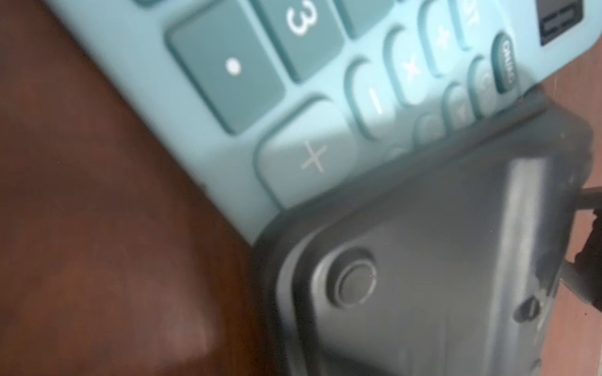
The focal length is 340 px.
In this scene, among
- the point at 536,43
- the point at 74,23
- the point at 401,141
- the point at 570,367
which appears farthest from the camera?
the point at 570,367

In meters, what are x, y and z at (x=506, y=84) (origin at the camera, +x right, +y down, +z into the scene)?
(0.064, -0.030, 0.101)

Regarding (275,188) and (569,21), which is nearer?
(275,188)

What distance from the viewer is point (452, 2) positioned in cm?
8.7

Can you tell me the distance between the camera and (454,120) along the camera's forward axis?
90 millimetres

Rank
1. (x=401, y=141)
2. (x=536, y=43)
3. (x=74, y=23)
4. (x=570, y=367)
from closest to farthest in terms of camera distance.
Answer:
(x=74, y=23), (x=401, y=141), (x=536, y=43), (x=570, y=367)

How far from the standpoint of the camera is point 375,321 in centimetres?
7.4

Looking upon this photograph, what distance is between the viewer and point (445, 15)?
0.086 metres

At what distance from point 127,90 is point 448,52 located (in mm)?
73

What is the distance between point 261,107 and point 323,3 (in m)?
0.023

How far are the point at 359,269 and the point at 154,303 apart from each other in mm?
43

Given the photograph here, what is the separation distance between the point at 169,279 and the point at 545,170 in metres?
0.101

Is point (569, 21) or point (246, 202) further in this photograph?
point (569, 21)

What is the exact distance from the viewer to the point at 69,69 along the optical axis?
66mm

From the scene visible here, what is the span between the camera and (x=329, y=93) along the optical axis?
0.074 m

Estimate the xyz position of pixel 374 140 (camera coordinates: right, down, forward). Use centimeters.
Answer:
(1.7, -1.0, 7.8)

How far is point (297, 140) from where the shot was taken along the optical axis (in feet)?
0.232

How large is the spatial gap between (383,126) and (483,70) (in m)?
0.042

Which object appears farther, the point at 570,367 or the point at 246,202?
the point at 570,367

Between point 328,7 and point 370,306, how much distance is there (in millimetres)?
59

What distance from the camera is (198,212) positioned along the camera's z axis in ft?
0.261

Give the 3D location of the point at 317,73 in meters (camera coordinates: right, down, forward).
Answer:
(0.004, -0.021, 0.073)

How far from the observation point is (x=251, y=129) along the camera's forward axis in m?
0.068
